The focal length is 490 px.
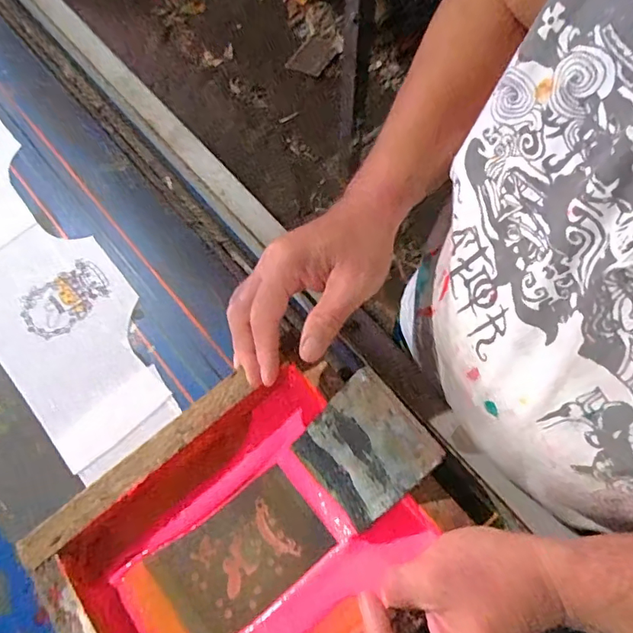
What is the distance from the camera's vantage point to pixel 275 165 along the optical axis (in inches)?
64.50

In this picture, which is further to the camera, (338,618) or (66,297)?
(66,297)

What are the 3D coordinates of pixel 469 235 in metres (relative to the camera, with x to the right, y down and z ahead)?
(0.100, -0.053, 0.322)

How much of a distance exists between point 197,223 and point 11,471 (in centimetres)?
29.8

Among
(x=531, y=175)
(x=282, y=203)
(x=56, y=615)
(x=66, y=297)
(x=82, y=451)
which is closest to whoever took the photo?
(x=531, y=175)

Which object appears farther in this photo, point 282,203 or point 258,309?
point 282,203

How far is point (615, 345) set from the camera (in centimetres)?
26.1

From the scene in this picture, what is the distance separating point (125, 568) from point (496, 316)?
0.336 m

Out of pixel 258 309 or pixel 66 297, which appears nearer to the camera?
pixel 258 309

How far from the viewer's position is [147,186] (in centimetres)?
54.3

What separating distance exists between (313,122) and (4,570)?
1.418 m

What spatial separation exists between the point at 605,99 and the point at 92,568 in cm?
45.4

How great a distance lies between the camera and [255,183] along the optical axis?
161.3cm

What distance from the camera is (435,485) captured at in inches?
14.37

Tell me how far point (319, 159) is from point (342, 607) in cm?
143.4

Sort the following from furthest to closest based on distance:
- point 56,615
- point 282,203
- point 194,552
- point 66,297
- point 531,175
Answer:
point 282,203
point 66,297
point 194,552
point 56,615
point 531,175

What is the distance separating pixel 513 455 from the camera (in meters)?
0.350

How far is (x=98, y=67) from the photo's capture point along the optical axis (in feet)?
1.824

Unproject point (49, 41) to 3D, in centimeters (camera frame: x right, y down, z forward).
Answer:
(-34.9, -36.0, 64.4)

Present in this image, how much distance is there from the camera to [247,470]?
41.0 centimetres

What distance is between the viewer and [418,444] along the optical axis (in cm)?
34.3

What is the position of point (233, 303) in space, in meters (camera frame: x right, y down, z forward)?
(-0.062, -0.010, 0.369)

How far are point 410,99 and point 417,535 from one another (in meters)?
0.342
